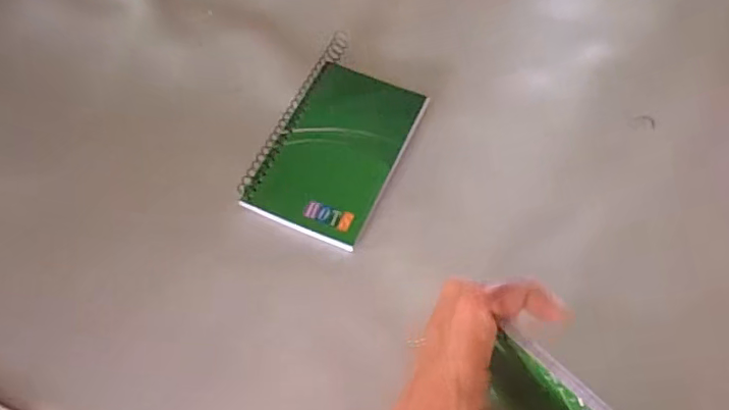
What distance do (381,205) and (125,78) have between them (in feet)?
0.73

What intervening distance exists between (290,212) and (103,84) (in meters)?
0.19

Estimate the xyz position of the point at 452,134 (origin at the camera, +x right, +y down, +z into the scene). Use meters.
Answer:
(0.059, -0.047, 0.396)

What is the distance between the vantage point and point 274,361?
0.32 m

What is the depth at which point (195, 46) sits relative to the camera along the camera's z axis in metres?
0.45

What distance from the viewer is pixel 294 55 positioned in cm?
44.7

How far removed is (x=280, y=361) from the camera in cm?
32.1

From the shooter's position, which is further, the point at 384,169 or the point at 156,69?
the point at 156,69

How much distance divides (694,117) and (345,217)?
249 mm

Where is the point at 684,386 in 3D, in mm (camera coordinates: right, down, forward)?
(173, 97, 318)

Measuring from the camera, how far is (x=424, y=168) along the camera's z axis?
0.38 metres

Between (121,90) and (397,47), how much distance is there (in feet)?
0.68

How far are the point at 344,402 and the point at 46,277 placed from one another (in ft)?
0.71

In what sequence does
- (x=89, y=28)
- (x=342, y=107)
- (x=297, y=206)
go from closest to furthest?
(x=297, y=206)
(x=342, y=107)
(x=89, y=28)

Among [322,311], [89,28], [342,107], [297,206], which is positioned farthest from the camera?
[89,28]

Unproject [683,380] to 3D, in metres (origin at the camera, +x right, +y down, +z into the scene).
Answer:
(0.173, 0.095, 0.320)

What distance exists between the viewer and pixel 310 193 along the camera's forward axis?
0.38 m

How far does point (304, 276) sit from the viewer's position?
0.35 metres

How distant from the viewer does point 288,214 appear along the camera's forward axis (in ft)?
1.21

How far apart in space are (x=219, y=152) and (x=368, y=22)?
0.493 ft

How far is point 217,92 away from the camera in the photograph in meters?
0.44

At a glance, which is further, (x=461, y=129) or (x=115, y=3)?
(x=115, y=3)

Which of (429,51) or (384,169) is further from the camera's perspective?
(429,51)
